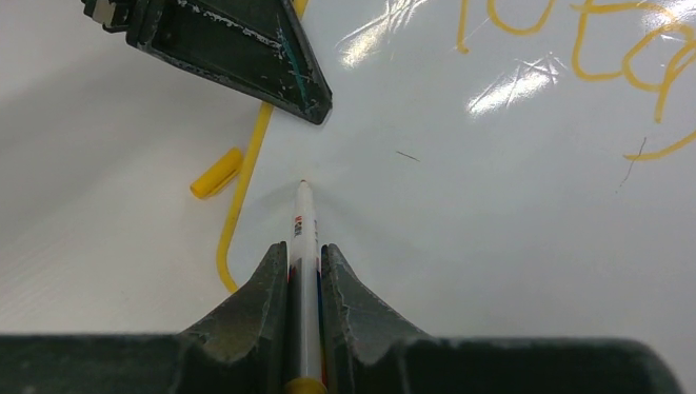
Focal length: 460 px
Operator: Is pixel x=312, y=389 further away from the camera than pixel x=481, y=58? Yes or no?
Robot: no
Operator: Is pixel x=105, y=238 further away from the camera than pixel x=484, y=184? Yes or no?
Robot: yes
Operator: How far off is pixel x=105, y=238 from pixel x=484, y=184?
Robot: 21.2 centimeters
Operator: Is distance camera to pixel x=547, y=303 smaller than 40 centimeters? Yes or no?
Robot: yes
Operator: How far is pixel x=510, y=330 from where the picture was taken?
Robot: 22.8 centimeters
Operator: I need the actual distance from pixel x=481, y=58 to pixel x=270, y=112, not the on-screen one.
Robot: 9.5 centimeters
